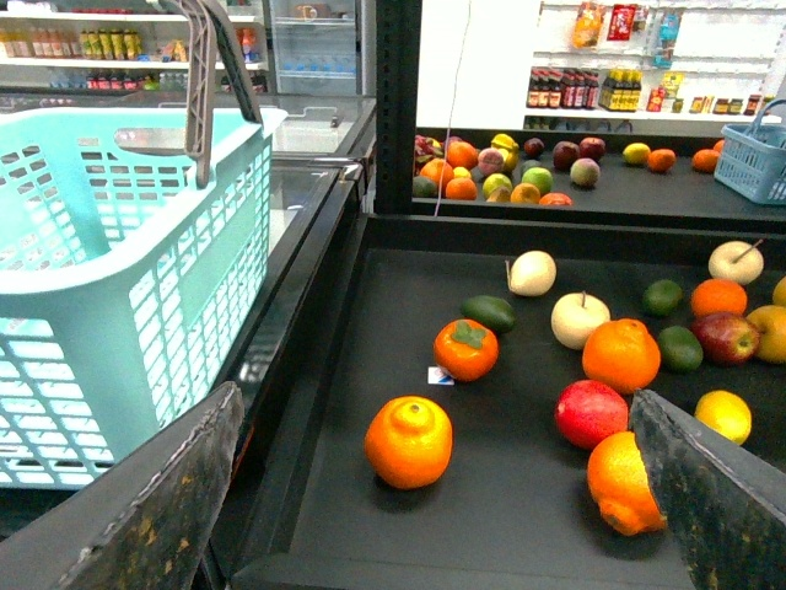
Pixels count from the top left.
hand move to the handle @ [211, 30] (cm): left by 12, up by 6, forward by 27
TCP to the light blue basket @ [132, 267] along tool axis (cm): 14
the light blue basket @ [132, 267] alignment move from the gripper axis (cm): left by 14, down by 4
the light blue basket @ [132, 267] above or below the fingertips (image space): above
